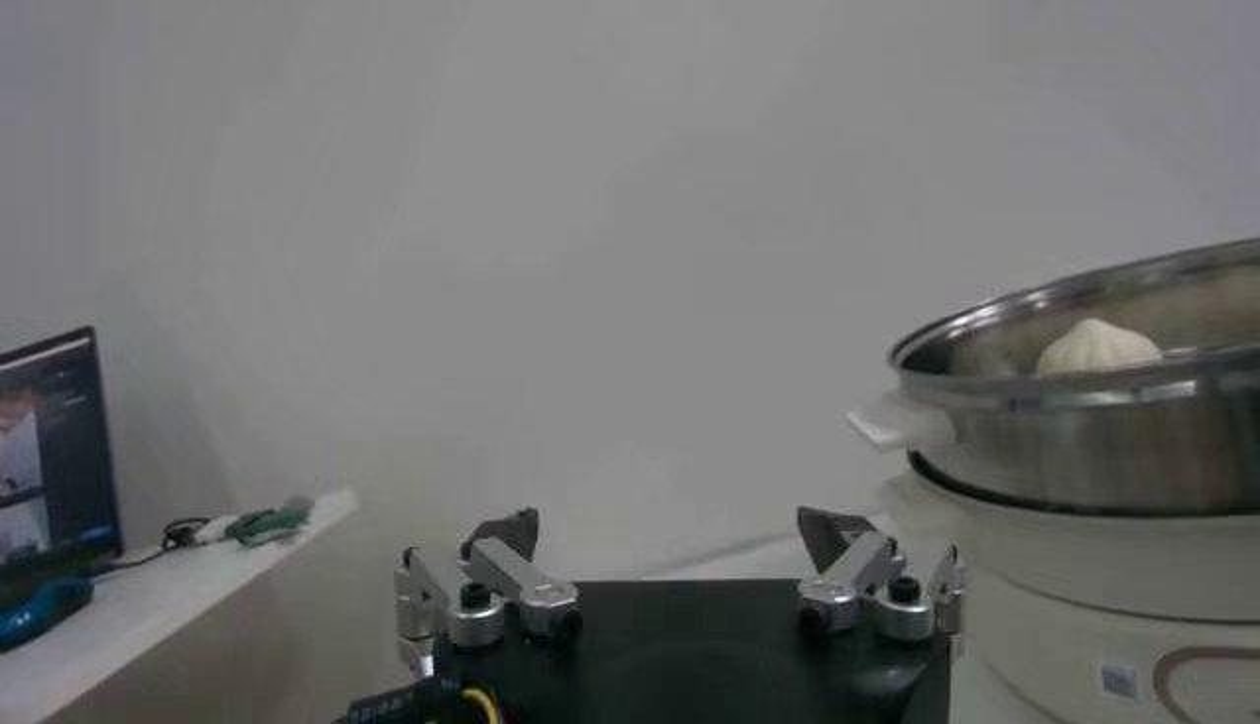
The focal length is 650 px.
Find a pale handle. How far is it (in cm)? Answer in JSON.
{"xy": [898, 423], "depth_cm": 39.3}
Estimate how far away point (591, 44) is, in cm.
67.9
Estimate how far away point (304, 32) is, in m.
0.71
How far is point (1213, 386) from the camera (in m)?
0.28
